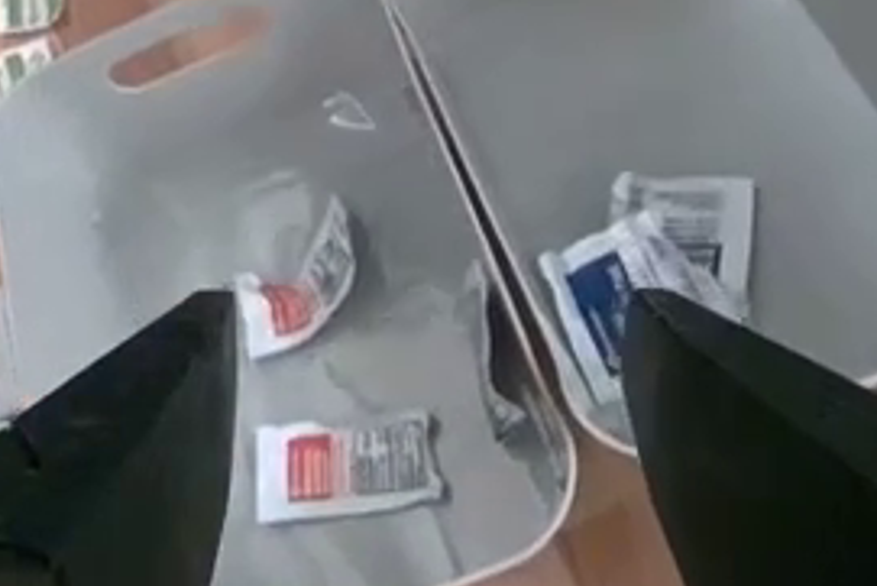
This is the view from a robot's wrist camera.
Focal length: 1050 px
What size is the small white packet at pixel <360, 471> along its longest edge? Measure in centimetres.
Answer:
About 5.9 cm, I think.
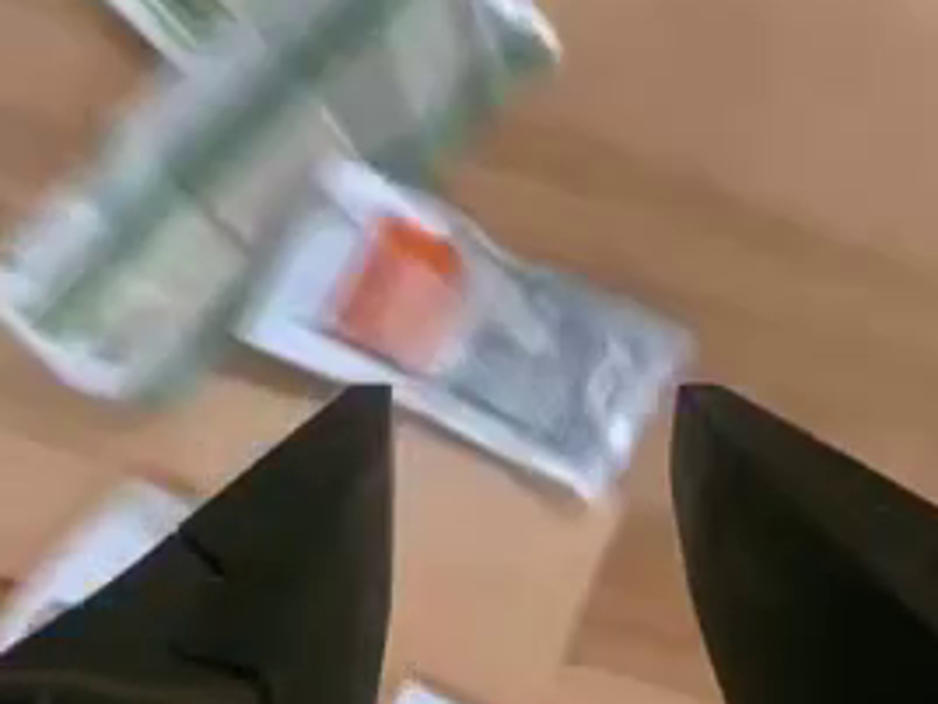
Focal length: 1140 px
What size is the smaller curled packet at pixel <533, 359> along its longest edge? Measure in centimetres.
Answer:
About 6.5 cm, I think.
